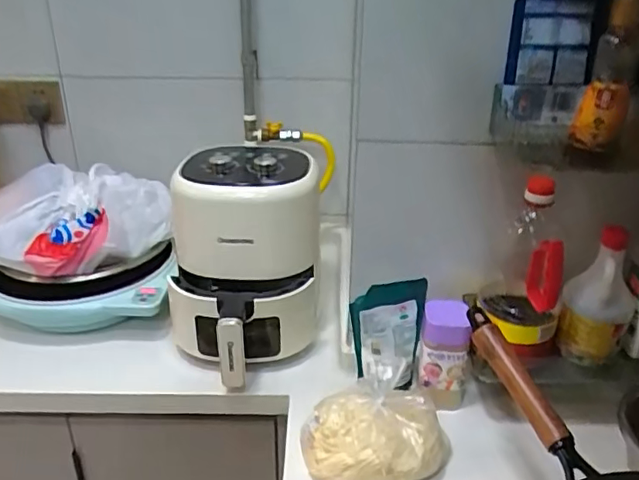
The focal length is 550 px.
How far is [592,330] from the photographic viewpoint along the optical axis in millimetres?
710

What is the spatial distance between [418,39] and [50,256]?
63.8 centimetres

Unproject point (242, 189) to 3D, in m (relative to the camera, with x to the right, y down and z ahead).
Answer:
(-0.111, -0.073, 0.801)

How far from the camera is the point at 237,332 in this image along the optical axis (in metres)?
0.787

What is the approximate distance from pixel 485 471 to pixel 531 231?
1.017 ft

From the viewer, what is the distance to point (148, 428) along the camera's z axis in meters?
0.913

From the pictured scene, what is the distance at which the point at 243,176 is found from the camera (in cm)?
84.4

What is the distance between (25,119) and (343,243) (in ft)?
2.211

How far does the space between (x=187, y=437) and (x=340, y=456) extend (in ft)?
1.155

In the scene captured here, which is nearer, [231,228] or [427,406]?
[427,406]

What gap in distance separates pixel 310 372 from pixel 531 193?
1.428 feet

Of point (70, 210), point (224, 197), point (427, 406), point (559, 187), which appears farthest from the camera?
point (70, 210)

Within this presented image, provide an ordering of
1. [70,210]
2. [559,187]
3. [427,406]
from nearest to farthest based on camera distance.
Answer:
[559,187] → [427,406] → [70,210]

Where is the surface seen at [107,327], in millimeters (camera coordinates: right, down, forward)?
(-362, 150, 949)

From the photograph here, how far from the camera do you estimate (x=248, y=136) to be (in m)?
1.086

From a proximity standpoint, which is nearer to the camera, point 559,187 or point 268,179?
point 559,187

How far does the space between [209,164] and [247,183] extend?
9.0 cm

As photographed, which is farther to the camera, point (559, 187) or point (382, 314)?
point (382, 314)

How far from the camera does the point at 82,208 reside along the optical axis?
0.896m

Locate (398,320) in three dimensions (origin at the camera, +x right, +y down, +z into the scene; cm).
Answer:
(11.2, 11.5, 79.2)

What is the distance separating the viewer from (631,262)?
70.4 cm

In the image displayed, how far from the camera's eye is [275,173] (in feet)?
2.813

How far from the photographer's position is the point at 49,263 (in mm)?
867
